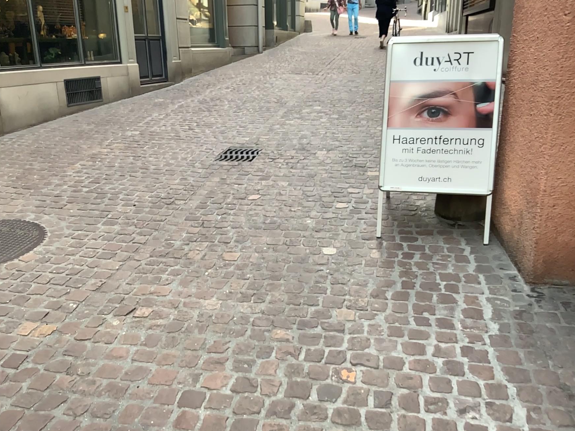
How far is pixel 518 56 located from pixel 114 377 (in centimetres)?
248

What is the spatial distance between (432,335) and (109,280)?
1.69 metres

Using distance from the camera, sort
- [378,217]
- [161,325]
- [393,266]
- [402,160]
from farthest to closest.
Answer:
[378,217], [402,160], [393,266], [161,325]

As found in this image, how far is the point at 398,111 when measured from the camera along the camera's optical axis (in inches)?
121

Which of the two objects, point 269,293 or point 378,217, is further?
point 378,217

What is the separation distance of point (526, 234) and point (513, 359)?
2.53 feet

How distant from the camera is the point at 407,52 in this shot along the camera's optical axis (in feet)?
9.97

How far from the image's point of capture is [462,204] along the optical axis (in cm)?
338

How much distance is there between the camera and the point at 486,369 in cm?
206

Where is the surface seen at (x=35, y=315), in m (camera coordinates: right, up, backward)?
(-1.23, -0.49, -2.54)

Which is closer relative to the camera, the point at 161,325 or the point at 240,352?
the point at 240,352

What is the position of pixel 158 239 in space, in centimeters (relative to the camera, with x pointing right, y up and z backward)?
(-81, -15, -330)

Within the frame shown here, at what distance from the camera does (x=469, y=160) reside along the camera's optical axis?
118 inches

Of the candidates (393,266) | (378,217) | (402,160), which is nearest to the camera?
(393,266)

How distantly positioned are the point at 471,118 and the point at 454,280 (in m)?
0.95

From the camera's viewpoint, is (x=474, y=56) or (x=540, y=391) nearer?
(x=540, y=391)

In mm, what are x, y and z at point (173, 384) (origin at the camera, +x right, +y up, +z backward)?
(-447, -664, -2058)

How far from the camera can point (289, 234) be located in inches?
129

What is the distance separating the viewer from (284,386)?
2.01 metres

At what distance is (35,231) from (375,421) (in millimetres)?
2597

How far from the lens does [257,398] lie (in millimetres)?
1956

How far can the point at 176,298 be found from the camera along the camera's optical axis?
104 inches

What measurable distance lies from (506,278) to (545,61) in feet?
3.44
